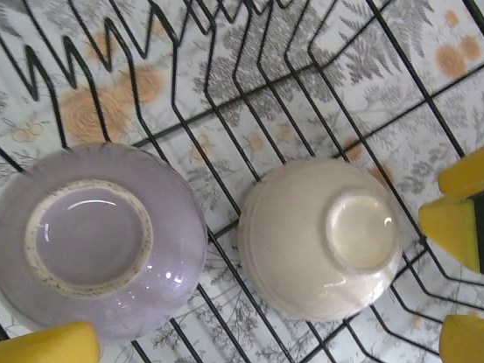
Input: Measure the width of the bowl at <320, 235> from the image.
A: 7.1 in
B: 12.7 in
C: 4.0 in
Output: C
